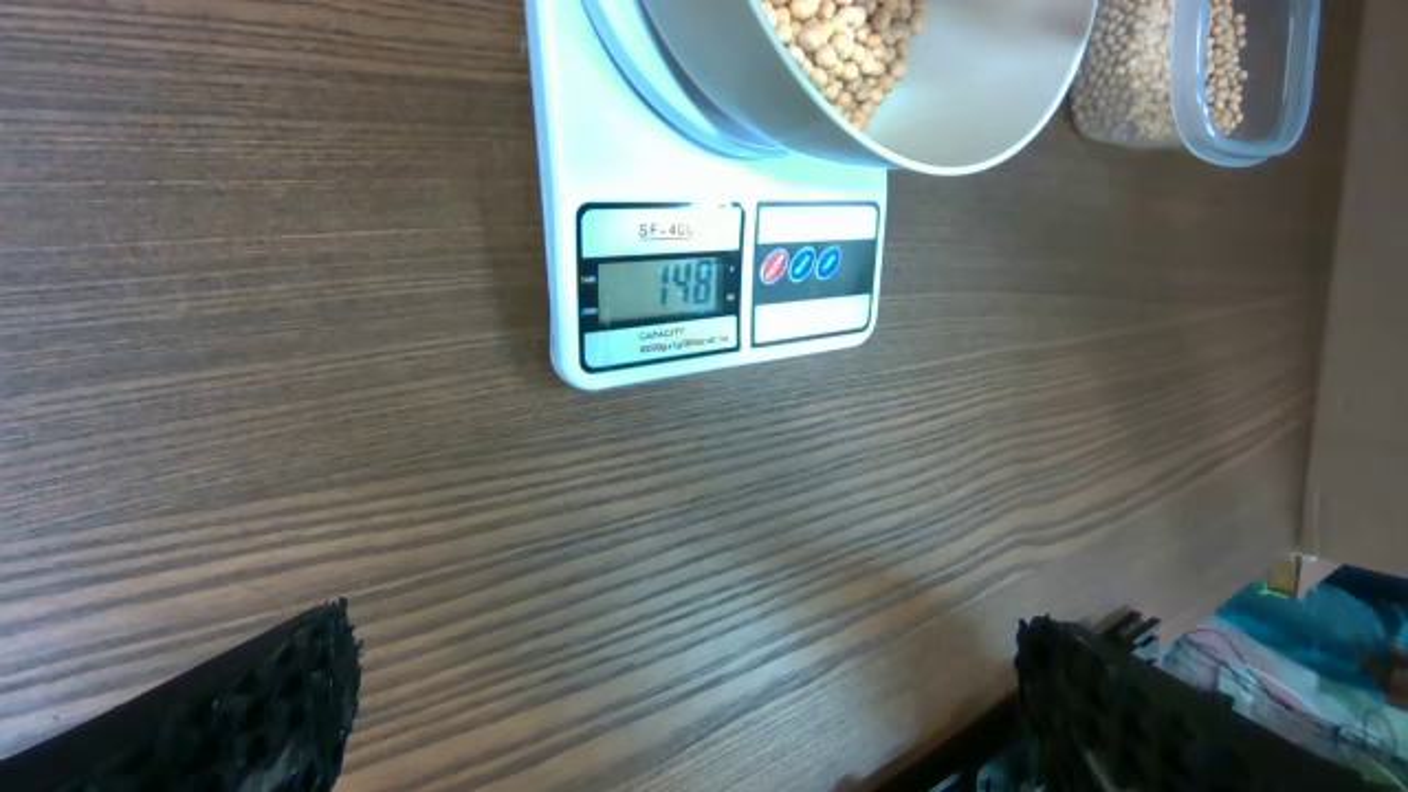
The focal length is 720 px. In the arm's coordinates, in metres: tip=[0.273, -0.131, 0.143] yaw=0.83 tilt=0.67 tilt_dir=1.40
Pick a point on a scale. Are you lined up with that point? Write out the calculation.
Scale: pixel (716, 229)
Going straight down, the gripper lands at: (423, 455)
Error right in the picture: about 0.097 m
Error up in the picture: about 0.075 m
Picture right, in the arm's axes = (cos(yaw), sin(yaw)) = (cos(0.83), sin(0.83)) = (0.675, 0.738)
Picture up, in the arm's axes = (-sin(yaw), cos(yaw)) = (-0.738, 0.675)
Move = error right * picture right + error up * picture up = 0.097 * (0.675, 0.738) + 0.075 * (-0.738, 0.675) = (0.010, 0.122) m
Goal = tip + move = (0.273, -0.131) + (0.010, 0.122) = (0.283, -0.009) m
Distance to move = sqrt(0.010^2 + 0.122^2) = 0.122 m
Lined up (within 0.02 m)? 0.122 >= 0.02, so no
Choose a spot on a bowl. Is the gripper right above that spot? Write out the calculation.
Bowl: pixel (971, 106)
Going straight down, the gripper lands at: (423, 455)
Error right in the picture: about 0.159 m
Error up in the picture: about 0.114 m
Picture right, in the arm's axes = (cos(yaw), sin(yaw)) = (cos(0.83), sin(0.83)) = (0.675, 0.738)
Picture up, in the arm's axes = (-sin(yaw), cos(yaw)) = (-0.738, 0.675)
Move = error right * picture right + error up * picture up = 0.159 * (0.675, 0.738) + 0.114 * (-0.738, 0.675) = (0.023, 0.194) m
Goal = tip + move = (0.273, -0.131) + (0.023, 0.194) = (0.296, 0.063) m
Distance to move = sqrt(0.023^2 + 0.194^2) = 0.195 m
Lined up (within 0.02 m)? 0.195 >= 0.02, so no
